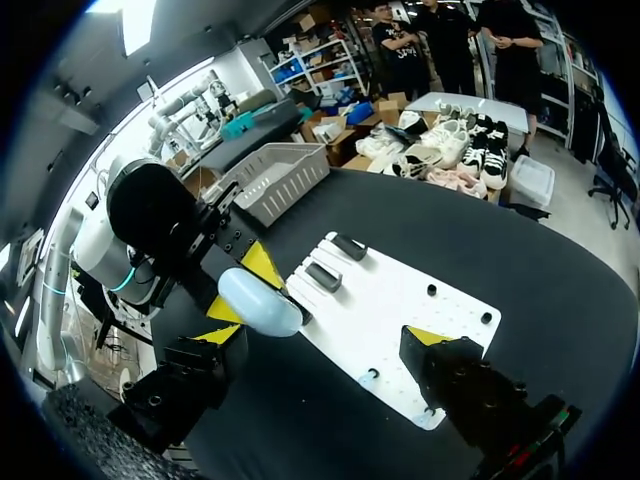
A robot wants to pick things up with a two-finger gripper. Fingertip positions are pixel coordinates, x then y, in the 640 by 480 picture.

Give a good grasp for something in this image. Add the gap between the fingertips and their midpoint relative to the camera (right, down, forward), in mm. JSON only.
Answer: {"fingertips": [[357, 389], [384, 361]], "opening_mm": 45, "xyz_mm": [53, 140, 204]}

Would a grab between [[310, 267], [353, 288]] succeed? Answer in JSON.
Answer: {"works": true}

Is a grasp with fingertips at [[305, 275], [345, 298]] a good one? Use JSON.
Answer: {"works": true}

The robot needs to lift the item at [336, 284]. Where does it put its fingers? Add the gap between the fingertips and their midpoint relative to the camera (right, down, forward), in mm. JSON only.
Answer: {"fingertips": [[319, 293], [334, 270]], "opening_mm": 40, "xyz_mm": [5, 44, 301]}

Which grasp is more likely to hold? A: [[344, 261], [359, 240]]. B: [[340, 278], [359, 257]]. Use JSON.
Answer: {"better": "A", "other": "finger_hits_object"}

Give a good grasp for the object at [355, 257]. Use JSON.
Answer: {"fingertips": [[341, 260], [360, 241]]}

